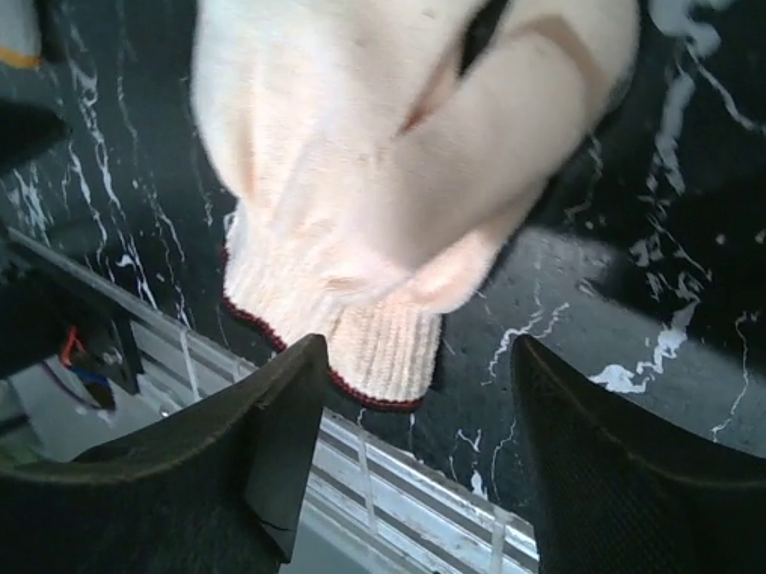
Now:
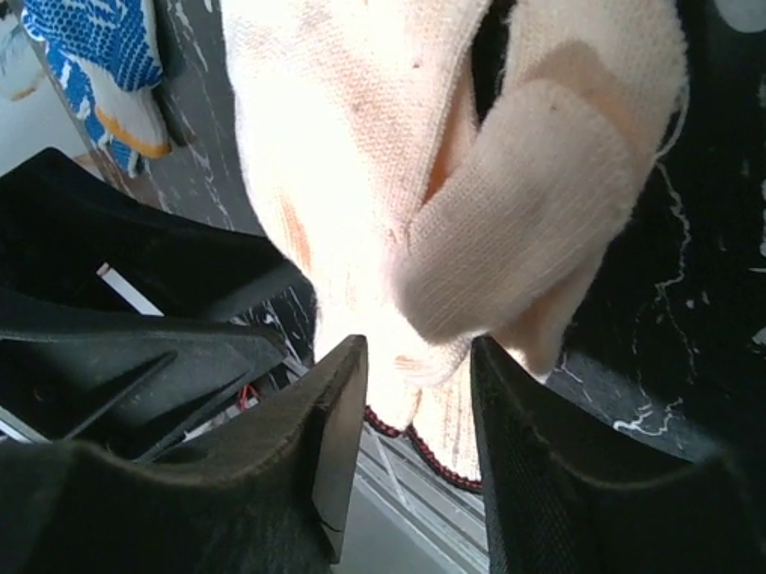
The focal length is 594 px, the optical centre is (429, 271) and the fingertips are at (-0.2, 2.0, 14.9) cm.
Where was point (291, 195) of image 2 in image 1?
[254, 119]
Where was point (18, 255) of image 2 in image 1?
out of view
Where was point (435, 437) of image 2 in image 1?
[348, 361]
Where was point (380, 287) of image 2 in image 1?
[337, 210]
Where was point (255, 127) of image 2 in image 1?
[230, 49]
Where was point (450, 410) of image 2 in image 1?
[368, 333]
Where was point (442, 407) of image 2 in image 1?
[361, 331]
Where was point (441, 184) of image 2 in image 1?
[419, 118]
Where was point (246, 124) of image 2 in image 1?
[217, 45]
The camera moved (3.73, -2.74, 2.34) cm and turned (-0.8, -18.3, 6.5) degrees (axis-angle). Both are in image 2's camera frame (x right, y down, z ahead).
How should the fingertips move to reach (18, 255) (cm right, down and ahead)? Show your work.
Match in image 1: out of view, so can't triangulate
Depth ≈ 21.9 cm
Right of the camera ≈ -15.4 cm
Down from the camera ≈ -0.6 cm
From the fingertips = (right, down, depth) − fingertips = (-15.4, -0.6, 21.9) − (-0.2, 2.0, 14.9) = (-15.2, -2.6, 7.0) cm
Between the fingers? no
